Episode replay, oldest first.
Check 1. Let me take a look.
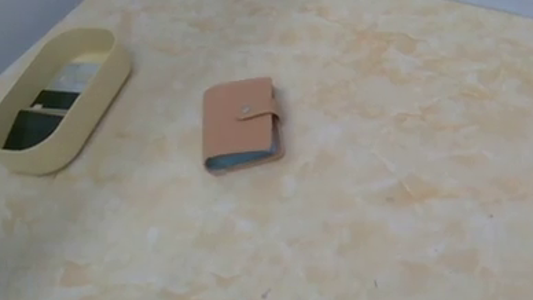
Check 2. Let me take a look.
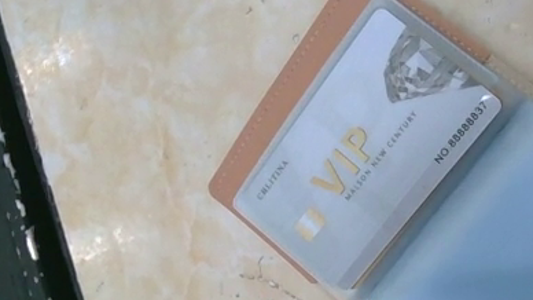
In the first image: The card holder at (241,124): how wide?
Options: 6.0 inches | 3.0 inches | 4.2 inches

3.0 inches

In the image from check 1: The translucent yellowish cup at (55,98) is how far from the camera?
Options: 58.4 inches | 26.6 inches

26.6 inches

